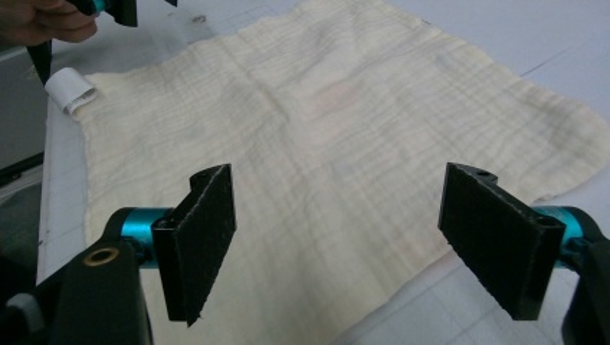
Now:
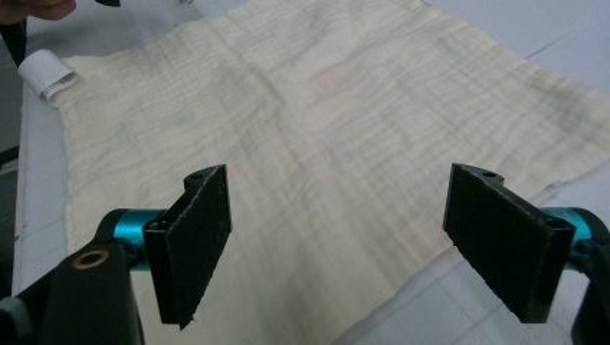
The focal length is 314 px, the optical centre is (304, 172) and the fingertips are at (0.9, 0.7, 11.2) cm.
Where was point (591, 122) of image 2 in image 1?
[581, 138]
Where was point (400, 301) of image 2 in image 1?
[393, 307]
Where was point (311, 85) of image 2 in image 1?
[315, 101]
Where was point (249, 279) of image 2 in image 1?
[253, 284]
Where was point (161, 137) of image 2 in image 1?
[174, 149]
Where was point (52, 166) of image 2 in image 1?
[73, 176]
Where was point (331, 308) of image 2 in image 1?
[327, 312]
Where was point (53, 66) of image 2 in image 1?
[76, 83]
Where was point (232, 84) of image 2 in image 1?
[240, 99]
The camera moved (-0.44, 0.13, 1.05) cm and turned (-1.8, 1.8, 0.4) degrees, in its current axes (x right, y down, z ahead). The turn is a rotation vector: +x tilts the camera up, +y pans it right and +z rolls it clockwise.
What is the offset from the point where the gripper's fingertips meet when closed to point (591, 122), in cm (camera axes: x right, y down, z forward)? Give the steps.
In image 1: (581, 138)
Lens distortion: small
Corrected for the turn = (581, 138) rotated by (1.8, -1.8, -0.4) degrees = (565, 127)
Shift in x = 565 − 591 = -26 px
Pixels from centre = 565 − 304 = 261 px
Depth = (focal length × move right − pixels from centre × move ahead) / shift = (314 × (-0.44) − 261 × 1.05) / (-26) = (-138.16 − 274.05) / (-26) = -412.21 / (-26) = 15.9 cm
Right of the camera ≈ 14.7 cm
Down from the camera ≈ -2.5 cm
From the fingertips = (right, down, depth) − fingertips = (14.7, -2.5, 15.9) − (0.9, 0.7, 11.2) = (13.8, -3.2, 4.7) cm
Between the fingers? no
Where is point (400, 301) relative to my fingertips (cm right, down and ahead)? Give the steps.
In image 1: (393, 307)
Lens distortion: small
Corrected for the turn = (393, 307) rotated by (1.8, -1.8, -0.4) degrees = (382, 294)
Shift in x = 382 − 400 = -18 px
Pixels from centre = 382 − 304 = 78 px
Depth = (focal length × move right − pixels from centre × move ahead) / shift = (314 × (-0.44) − 78 × 1.05) / (-18) = (-138.16 − 81.9) / (-18) = -220.06 / (-18) = 12.2 cm
Right of the camera = (x − centre x) × depth / focal length = (400 − 304) × 12.2 / 314 = 3.7 cm
Down from the camera = (y − centre y) × depth / focal length = (301 − 172) × 12.2 / 314 = 5.0 cm
From the fingertips = (right, down, depth) − fingertips = (3.7, 5.0, 12.2) − (0.9, 0.7, 11.2) = (2.8, 4.3, 1.0) cm
Between the fingers? no
